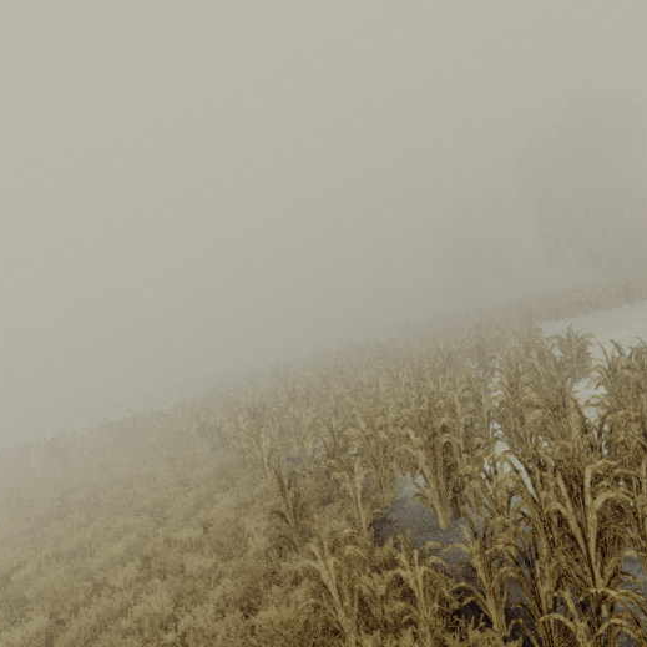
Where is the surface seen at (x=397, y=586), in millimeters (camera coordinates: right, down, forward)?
(1002, 3564, 5296)

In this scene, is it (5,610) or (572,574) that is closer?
(572,574)

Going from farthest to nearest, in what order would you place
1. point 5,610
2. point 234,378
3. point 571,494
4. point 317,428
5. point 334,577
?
point 234,378 → point 317,428 → point 5,610 → point 334,577 → point 571,494

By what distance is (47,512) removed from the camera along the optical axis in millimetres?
12647

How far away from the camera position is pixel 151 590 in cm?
697

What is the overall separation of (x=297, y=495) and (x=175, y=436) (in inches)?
538

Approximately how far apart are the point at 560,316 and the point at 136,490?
27451 millimetres

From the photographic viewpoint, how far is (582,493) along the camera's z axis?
4.14m

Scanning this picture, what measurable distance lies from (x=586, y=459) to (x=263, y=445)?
278 inches

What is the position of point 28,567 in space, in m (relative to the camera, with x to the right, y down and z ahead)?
(-6.09, 5.08, 8.51)

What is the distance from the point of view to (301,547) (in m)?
6.52

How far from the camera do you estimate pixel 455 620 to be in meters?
4.32

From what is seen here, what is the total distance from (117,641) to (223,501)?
353 centimetres

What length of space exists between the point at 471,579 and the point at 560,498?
1819 mm

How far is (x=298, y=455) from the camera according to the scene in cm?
1280

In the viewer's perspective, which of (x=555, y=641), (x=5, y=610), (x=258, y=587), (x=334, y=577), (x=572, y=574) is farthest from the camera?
(x=5, y=610)

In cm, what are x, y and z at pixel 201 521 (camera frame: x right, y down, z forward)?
(-267, 439, 888)

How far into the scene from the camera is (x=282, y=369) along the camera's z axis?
33696 mm

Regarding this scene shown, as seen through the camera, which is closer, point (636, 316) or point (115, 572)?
point (115, 572)

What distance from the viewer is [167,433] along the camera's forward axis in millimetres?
19710

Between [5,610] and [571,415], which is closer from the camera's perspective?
[571,415]
